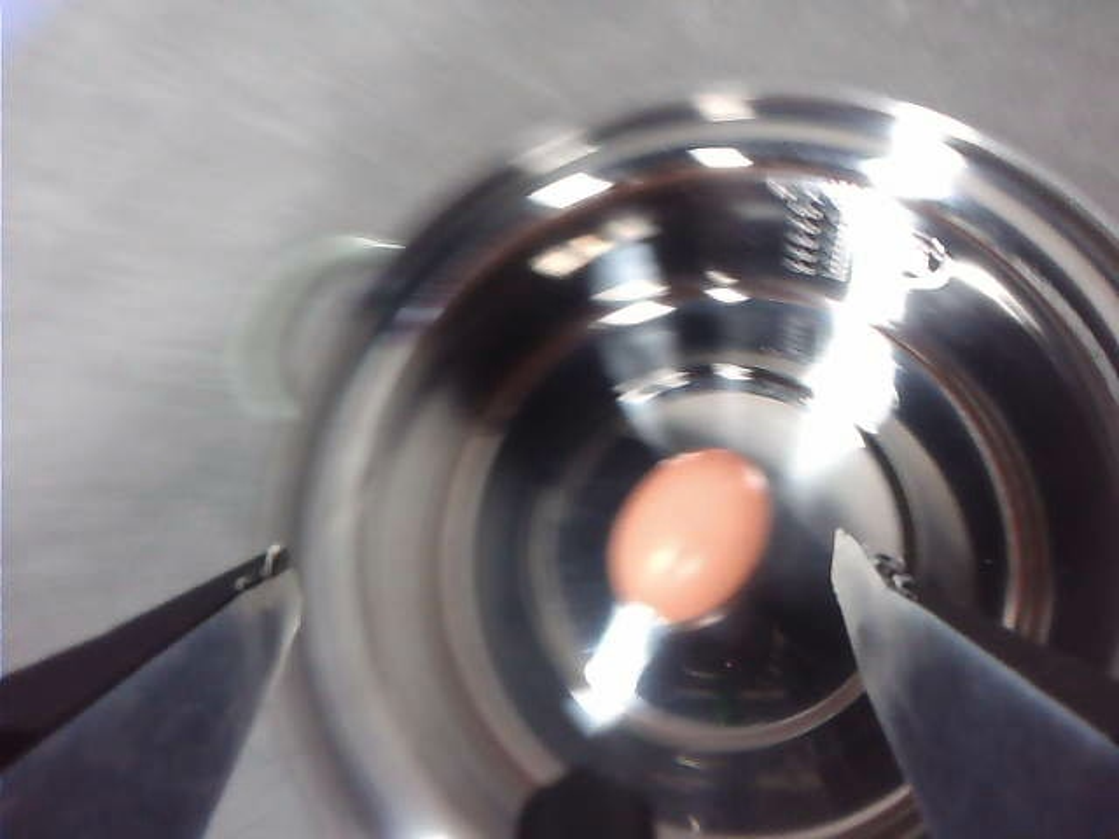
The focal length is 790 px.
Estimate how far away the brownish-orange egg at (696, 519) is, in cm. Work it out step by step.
Physical size: about 5.5 cm
Edge pixels: (655, 612), (727, 451)
Size in pixels = sqrt((727 - 655)^2 + (612 - 451)^2) = 176 px
Depth = focal length * physical size / size in pixels = 790 * 5.5 / 176 = 24.7 cm
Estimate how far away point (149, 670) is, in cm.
9.0
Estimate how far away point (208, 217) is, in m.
0.43
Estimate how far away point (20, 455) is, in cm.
40.4
